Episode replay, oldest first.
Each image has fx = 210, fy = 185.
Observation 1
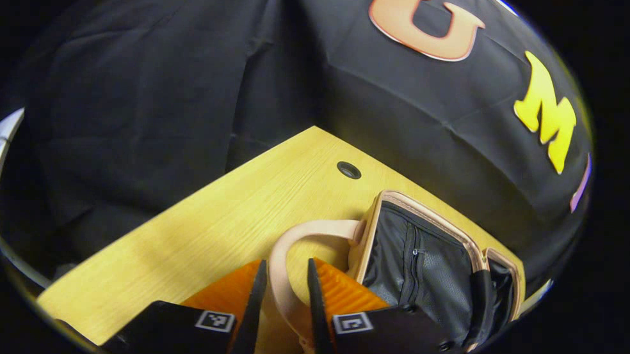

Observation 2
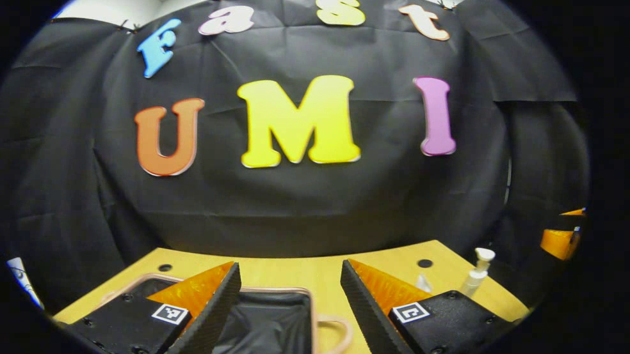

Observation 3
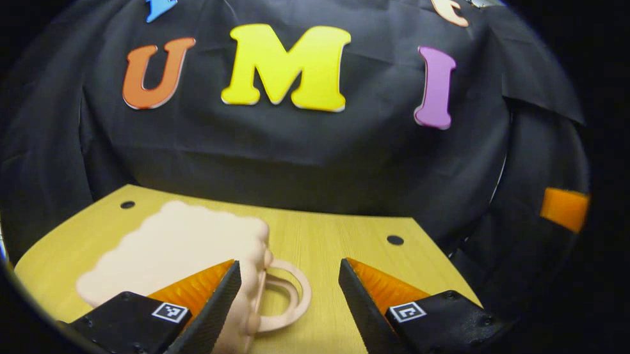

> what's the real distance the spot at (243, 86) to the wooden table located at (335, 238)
I get 19.9 inches.
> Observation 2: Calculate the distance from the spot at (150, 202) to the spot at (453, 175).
About 40.3 inches apart.
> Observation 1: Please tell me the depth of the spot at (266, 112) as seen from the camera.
About 19.0 inches from the camera.
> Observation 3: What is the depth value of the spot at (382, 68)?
Maybe 18.0 inches.
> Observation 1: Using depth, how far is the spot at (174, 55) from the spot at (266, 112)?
About 11.2 inches.
